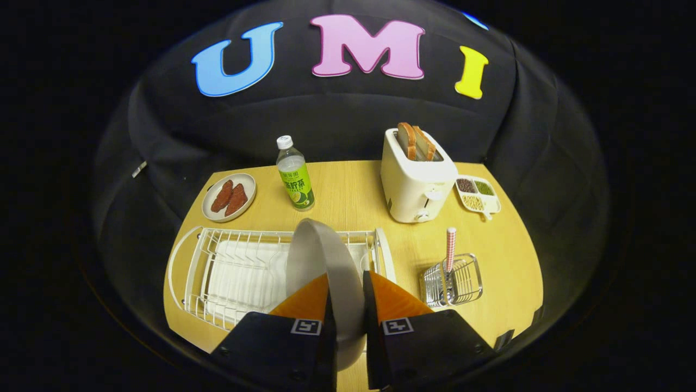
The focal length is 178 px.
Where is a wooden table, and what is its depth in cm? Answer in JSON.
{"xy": [353, 190], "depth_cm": 49.1}
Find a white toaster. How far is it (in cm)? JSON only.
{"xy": [415, 183], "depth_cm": 30.2}
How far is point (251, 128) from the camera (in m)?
0.479
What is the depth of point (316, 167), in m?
0.566
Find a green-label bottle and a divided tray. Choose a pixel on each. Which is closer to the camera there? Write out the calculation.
Green-label bottle: at (294, 173), depth ~ 34.0 cm
Divided tray: at (479, 193), depth ~ 44.6 cm
Depths: 34.0 < 44.6
Closer to the camera: green-label bottle
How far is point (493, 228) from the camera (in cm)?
37.9
